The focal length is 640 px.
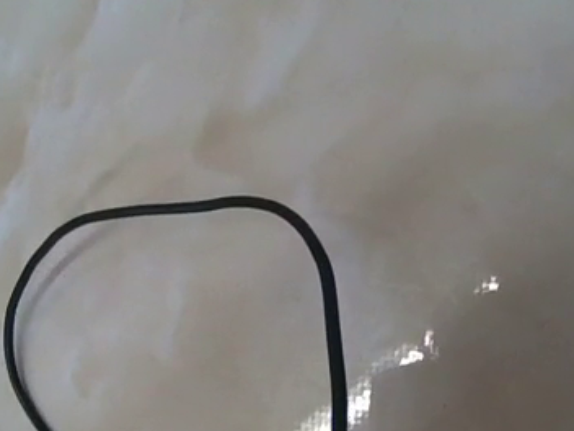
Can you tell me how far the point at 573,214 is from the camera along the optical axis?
0.10 metres

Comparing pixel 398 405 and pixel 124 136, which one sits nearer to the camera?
pixel 398 405

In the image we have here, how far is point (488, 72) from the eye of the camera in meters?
0.11

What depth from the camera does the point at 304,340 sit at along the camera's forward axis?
0.12 metres

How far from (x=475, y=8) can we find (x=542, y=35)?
0.46 inches

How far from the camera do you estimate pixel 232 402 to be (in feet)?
0.40

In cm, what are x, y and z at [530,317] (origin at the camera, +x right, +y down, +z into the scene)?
(4.0, 1.7, 10.1)

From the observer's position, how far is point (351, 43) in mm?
115

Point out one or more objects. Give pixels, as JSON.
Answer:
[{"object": "single black wire", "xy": [335, 377]}]

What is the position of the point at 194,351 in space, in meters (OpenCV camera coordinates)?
(-0.018, 0.027, 0.124)

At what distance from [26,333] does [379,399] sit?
0.256ft

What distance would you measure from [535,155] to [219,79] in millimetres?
59

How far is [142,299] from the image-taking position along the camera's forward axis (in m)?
0.13

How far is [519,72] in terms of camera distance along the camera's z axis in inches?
4.11

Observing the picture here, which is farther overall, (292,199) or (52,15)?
(52,15)

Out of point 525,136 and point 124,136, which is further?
point 124,136

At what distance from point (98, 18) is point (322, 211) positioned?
0.201 ft

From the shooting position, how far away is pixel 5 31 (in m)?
0.14
